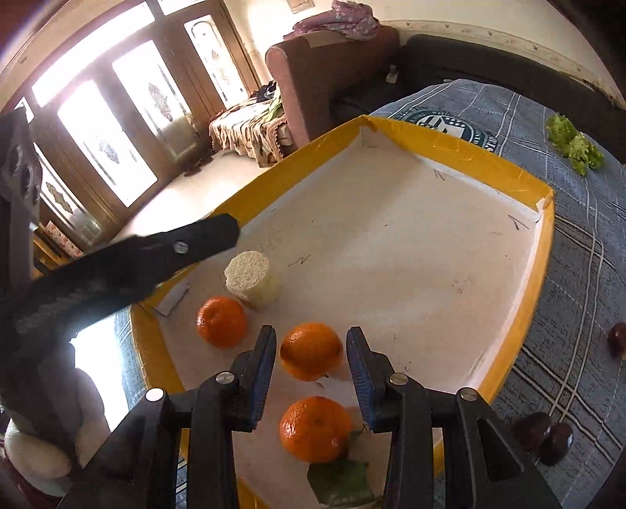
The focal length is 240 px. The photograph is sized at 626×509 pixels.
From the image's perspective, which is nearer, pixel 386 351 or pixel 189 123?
pixel 386 351

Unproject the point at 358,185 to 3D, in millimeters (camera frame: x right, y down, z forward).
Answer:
(48, -83, 222)

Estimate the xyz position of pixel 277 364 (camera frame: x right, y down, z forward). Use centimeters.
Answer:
(-2.0, 6.1, 14.6)

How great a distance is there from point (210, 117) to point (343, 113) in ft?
6.90

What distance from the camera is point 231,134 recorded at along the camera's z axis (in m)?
1.80

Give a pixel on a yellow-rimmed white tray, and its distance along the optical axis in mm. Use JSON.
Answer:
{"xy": [462, 156], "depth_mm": 181}

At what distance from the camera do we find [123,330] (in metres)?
0.19

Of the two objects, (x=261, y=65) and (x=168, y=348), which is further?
(x=261, y=65)

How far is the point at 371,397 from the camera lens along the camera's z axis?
0.07 meters

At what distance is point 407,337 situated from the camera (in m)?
0.14

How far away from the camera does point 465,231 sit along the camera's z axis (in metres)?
0.17

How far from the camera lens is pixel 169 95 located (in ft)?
6.01

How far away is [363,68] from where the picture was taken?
1.00 metres

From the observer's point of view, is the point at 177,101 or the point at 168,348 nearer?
the point at 168,348

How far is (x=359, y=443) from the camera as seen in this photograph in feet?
0.35

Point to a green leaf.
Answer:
(340, 477)

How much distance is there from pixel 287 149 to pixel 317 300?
1520 mm

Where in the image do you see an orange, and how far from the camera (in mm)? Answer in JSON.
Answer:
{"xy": [311, 350], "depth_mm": 114}

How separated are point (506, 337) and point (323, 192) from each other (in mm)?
198

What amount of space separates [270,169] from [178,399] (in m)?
0.20
